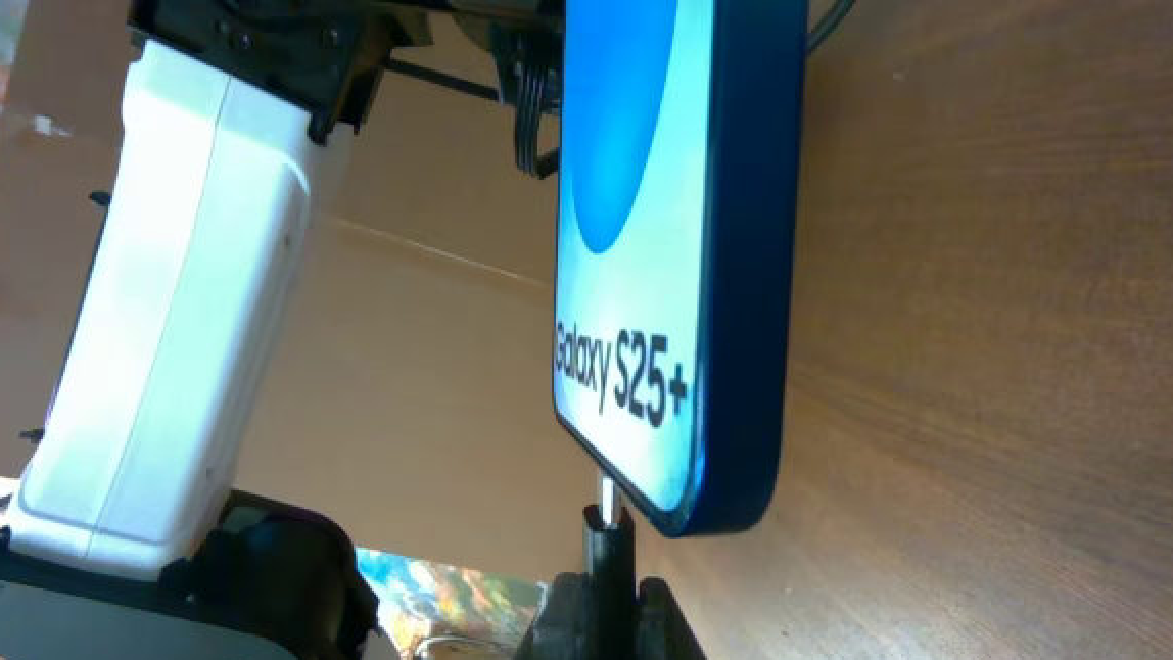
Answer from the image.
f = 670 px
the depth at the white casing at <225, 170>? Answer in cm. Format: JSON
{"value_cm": 20.7}
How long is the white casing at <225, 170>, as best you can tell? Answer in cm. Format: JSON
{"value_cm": 17.3}
